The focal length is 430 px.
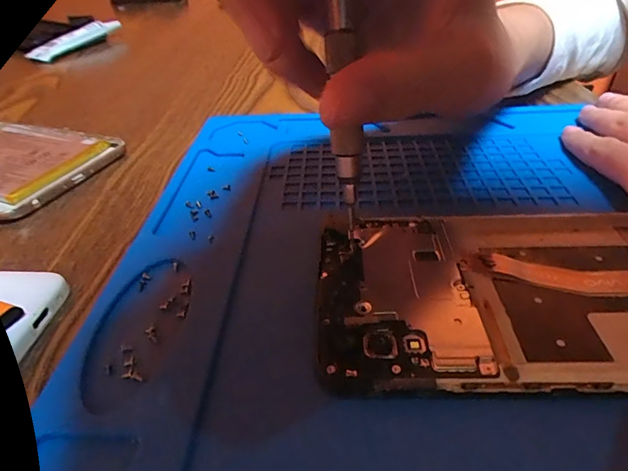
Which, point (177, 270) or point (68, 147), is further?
point (68, 147)

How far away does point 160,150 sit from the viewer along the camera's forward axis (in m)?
0.229

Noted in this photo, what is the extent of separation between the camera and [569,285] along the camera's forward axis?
12.9cm

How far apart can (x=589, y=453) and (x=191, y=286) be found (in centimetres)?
11.4

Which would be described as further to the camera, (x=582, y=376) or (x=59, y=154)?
(x=59, y=154)

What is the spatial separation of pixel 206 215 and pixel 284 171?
0.046 m

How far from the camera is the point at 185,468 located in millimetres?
92

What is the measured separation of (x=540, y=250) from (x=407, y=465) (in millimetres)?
87

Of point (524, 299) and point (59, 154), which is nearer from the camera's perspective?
point (524, 299)

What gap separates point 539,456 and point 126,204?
0.173 m

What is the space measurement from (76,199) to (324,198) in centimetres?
11.1

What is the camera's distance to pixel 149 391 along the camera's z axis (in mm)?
108

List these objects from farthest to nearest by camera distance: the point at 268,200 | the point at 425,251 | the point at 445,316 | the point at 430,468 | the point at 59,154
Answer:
1. the point at 59,154
2. the point at 268,200
3. the point at 425,251
4. the point at 445,316
5. the point at 430,468

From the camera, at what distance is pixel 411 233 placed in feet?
0.483

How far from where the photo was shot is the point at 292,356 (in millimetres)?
116

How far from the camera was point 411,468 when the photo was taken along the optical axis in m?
0.093

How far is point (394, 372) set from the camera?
105 millimetres

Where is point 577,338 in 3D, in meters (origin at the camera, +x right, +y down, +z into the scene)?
(0.070, 0.027, 0.114)

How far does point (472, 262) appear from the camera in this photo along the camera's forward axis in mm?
139

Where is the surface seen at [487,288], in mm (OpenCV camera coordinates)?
(53, 16, 130)

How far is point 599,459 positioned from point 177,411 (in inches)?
3.72

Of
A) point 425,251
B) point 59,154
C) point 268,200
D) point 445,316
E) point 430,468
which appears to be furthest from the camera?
point 59,154

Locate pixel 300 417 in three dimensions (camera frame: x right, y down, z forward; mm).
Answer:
(-3, 44, 102)
